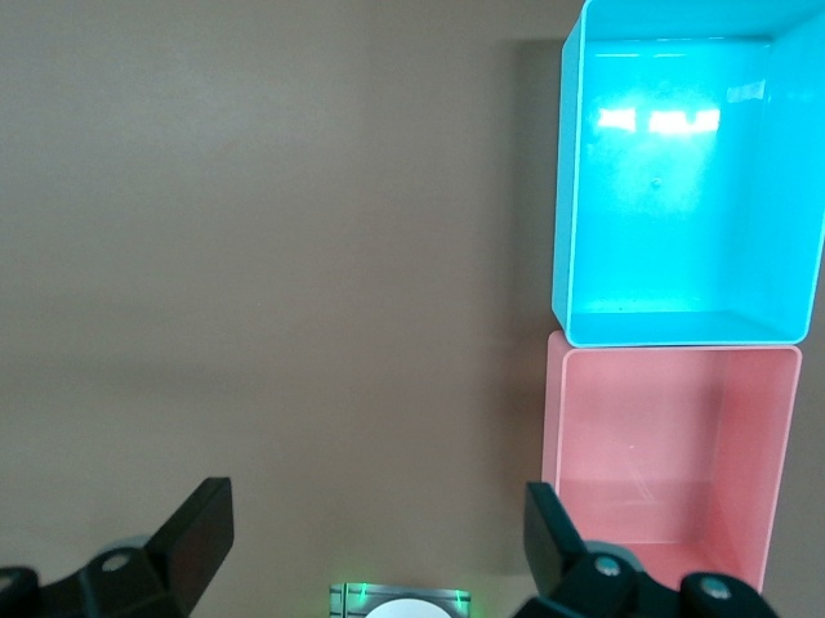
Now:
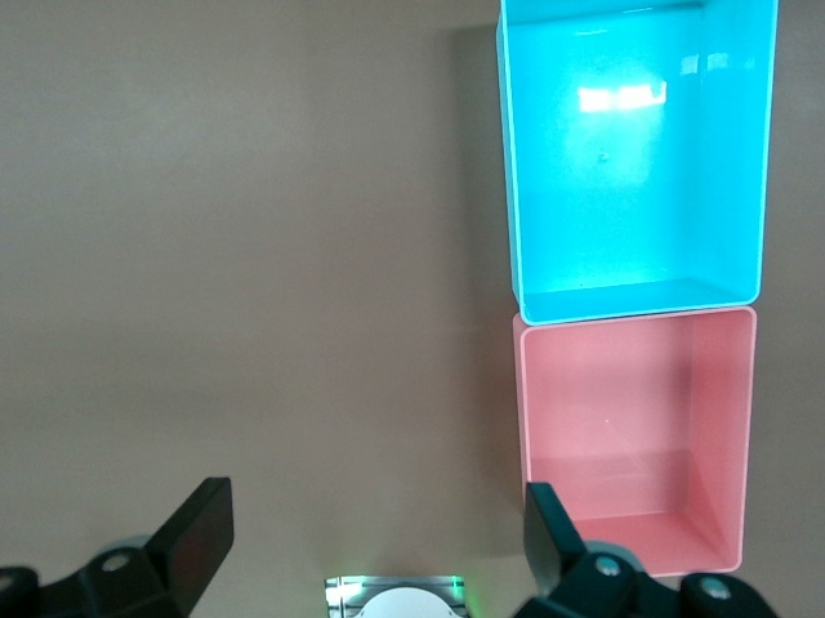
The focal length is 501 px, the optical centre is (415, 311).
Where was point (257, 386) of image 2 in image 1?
[281, 384]
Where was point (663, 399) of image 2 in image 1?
[690, 430]
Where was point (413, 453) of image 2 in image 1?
[433, 464]
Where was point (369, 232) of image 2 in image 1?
[412, 237]
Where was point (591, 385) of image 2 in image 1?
[619, 410]
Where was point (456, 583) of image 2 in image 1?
[461, 598]
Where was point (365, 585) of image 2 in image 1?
[369, 593]
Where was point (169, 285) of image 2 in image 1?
[201, 273]
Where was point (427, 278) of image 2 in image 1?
[466, 289]
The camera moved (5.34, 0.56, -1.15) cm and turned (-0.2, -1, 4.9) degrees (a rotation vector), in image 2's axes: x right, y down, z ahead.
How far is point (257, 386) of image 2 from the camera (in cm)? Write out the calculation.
Same point in image 1: (281, 384)
Lens distortion: small
Corrected for the turn = (281, 384) rotated by (0.2, 1, -4.9) degrees = (297, 393)
Parallax in x = 297 − 257 = 40 px
Pixels from centre = 297 − 415 = -118 px
Depth = (focal length × move right − pixels from centre × move ahead) / parallax = (501 × 5.34 − (-118) × (-1.15)) / 40 = (2675.34 − 135.7) / 40 = 2539.64 / 40 = 63.5 cm
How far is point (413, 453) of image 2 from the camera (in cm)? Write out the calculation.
Same point in image 1: (433, 464)
Lens distortion: small
Corrected for the turn = (433, 464) rotated by (0.2, 1, -4.9) degrees = (455, 460)
Parallax in x = 455 − 413 = 42 px
Pixels from centre = 455 − 415 = 40 px
Depth = (focal length × move right − pixels from centre × move ahead) / parallax = (501 × 5.34 − 40 × (-1.15)) / 42 = (2675.34 − (-46)) / 42 = 2721.34 / 42 = 64.8 cm
